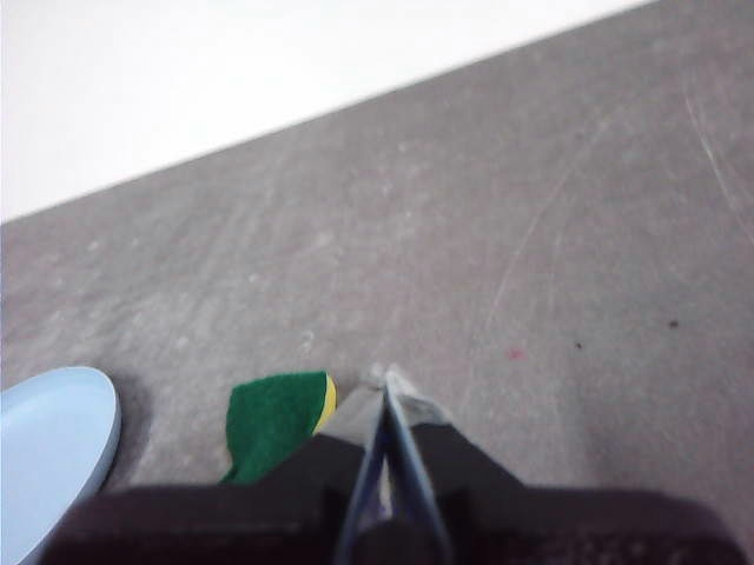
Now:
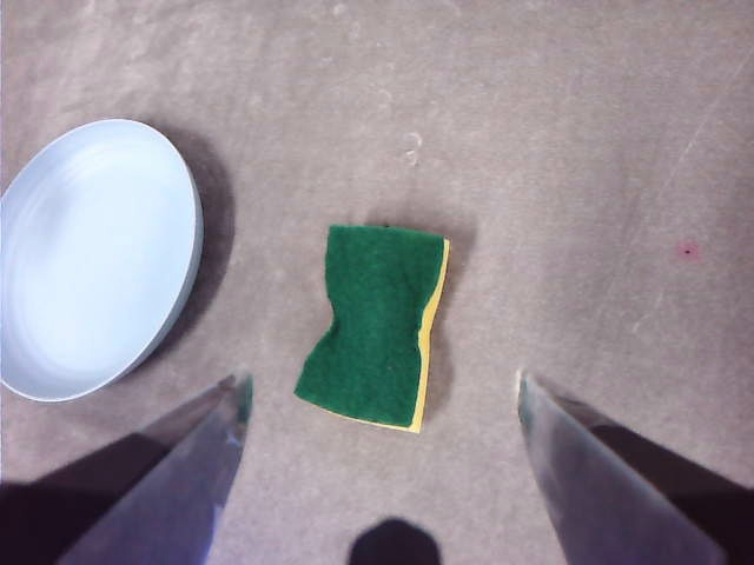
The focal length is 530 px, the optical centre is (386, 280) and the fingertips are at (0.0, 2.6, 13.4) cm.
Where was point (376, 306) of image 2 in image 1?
[269, 433]
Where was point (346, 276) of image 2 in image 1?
[244, 419]
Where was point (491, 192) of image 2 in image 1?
[368, 353]
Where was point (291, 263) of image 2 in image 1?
[199, 447]
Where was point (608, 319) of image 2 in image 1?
[469, 411]
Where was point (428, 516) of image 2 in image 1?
out of view
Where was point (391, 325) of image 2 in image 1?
[282, 445]
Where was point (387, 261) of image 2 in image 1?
[278, 397]
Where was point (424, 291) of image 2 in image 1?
[312, 413]
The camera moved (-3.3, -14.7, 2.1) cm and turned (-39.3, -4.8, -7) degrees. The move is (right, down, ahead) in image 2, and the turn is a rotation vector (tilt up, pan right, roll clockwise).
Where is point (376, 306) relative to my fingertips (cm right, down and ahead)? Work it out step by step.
Match in image 1: (269, 433)
Lens distortion: small
Without the rotation = (269, 433) rotated by (39.3, 4.8, 7) degrees = (317, 40)
Disparity in y = 40 − 306 = -266 px
Pixels from centre = 40 − 280 = -240 px
Depth = (focal length × move down − pixels from centre × move ahead) ÷ disparity = (530 × (-14.7) − (-240) × 2.1) ÷ (-266) = (-7791 − (-504)) ÷ (-266) = -7287 ÷ (-266) = 27.4 cm
Right of the camera = (x − centre x) × depth ÷ focal length = (376 − 386) × 27.4 ÷ 530 = -0.5 cm
Down from the camera = (y − centre y) × depth ÷ focal length = (306 − 280) × 27.4 ÷ 530 = 1.3 cm
Offset = (right, down, depth) − fingertips = (-0.5, 1.3, 27.4) − (0.0, 2.6, 13.4) = (-0.5, -1.3, 14.0) cm
Would closing now pinch that exact spot? no
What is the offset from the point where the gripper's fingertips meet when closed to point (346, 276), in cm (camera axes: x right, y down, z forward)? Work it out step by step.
Match in image 1: (244, 419)
Lens distortion: small
Without the rotation = (244, 419) rotated by (39.3, 4.8, 7) degrees = (291, 21)
Disparity in y = 21 − 276 = -255 px
Pixels from centre = 21 − 280 = -259 px
Depth = (focal length × move down − pixels from centre × move ahead) ÷ disparity = (530 × (-14.7) − (-259) × 2.1) ÷ (-255) = (-7791 − (-543.9)) ÷ (-255) = -7247.1 ÷ (-255) = 28.4 cm
Right of the camera = (x − centre x) × depth ÷ focal length = (346 − 386) × 28.4 ÷ 530 = -2.1 cm
Down from the camera = (y − centre y) × depth ÷ focal length = (276 − 280) × 28.4 ÷ 530 = -0.2 cm
Offset = (right, down, depth) − fingertips = (-2.1, -0.2, 28.4) − (0.0, 2.6, 13.4) = (-2.1, -2.8, 15.0) cm
Would closing now pinch that exact spot? no
